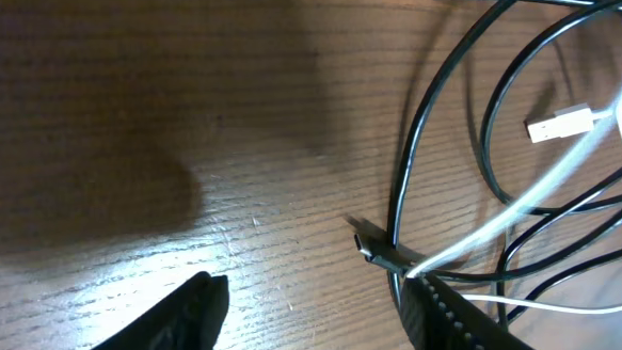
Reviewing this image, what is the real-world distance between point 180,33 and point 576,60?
19.8 cm

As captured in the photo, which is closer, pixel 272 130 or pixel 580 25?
pixel 272 130

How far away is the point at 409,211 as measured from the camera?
0.15 meters

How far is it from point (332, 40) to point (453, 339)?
94 millimetres

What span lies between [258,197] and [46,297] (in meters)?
0.07

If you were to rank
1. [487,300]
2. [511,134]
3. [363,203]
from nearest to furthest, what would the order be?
[363,203], [511,134], [487,300]

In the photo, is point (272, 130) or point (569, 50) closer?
point (272, 130)

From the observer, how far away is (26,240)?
0.306 feet

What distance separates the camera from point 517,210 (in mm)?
191

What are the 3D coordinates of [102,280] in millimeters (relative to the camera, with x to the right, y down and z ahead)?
(-62, 32, 104)

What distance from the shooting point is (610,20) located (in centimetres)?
18.4

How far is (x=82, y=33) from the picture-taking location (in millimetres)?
87

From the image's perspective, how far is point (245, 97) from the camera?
0.11 m

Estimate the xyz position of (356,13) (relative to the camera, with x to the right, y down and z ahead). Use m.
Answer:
(0.016, -0.056, 0.118)

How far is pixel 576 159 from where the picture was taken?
0.671ft

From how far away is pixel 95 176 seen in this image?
9.6cm

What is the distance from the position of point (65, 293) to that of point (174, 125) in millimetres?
58

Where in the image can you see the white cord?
(559, 121)
